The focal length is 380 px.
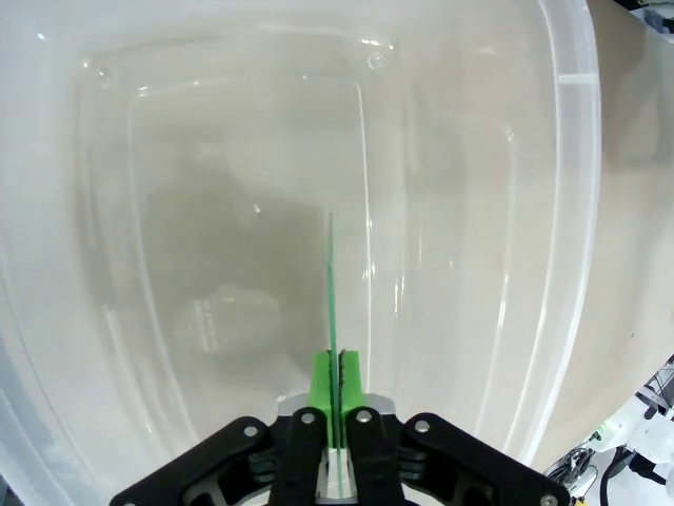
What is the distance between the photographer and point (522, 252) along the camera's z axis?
0.257 meters

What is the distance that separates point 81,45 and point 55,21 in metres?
0.023

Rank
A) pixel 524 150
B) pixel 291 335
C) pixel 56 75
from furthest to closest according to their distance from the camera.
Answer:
pixel 524 150 > pixel 291 335 > pixel 56 75

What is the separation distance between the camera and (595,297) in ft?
1.076

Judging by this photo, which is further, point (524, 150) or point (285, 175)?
point (524, 150)

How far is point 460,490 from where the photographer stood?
0.292 feet

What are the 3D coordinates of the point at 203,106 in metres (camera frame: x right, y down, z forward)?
(-0.060, -0.068, 0.154)

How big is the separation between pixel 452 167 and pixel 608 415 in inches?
22.51

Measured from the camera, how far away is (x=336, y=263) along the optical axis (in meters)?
0.202

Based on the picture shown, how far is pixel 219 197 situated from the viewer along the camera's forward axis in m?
0.169

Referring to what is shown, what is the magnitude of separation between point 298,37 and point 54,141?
12.1 cm

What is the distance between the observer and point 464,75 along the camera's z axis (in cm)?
19.8

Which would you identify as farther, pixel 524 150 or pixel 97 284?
pixel 524 150

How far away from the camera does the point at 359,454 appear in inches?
3.54

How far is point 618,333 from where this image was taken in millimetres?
387

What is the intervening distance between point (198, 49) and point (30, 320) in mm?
155

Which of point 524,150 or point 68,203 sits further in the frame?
point 524,150

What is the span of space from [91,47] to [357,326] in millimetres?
201

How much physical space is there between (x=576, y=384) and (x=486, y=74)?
0.366 m

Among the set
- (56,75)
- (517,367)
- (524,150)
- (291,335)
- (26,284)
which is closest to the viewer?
(56,75)

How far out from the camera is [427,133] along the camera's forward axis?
0.650 feet

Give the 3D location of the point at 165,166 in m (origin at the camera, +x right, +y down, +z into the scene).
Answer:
(-0.077, -0.041, 0.155)

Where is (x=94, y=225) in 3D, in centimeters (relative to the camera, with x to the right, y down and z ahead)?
(-11.2, -1.5, 14.9)
